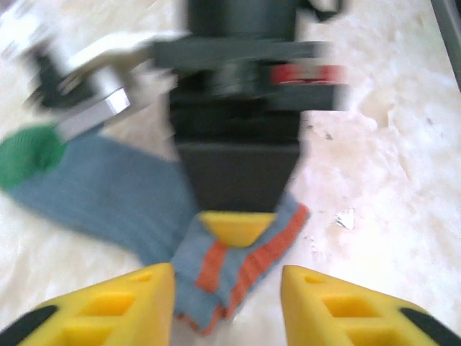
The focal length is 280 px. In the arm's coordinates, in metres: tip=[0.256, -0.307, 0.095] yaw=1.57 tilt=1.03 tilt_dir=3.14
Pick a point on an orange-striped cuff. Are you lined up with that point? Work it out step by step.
Orange-striped cuff: pixel (238, 267)
Going straight down, the gripper lands at: (227, 303)
Offset right in the image ≈ 0.005 m
Offset up in the image ≈ 0.018 m
Image right, in the arm's axes = (cos(yaw), sin(yaw)) = (cos(1.57), sin(1.57)) = (0.001, 1.000)
Image up, in the arm's axes = (-sin(yaw), cos(yaw)) = (-1.000, 0.001)
Move = offset right · image right + offset up · image up = 0.005 · (0.001, 1.000) + 0.018 · (-1.000, 0.001) = (-0.018, 0.005) m
Target = tip + move = (0.256, -0.307) + (-0.018, 0.005) = (0.238, -0.302) m
Distance to move = √((-0.018)² + 0.005²) = 0.019 m
Lined up (within 0.02 m)? 0.019 < 0.02, so yes
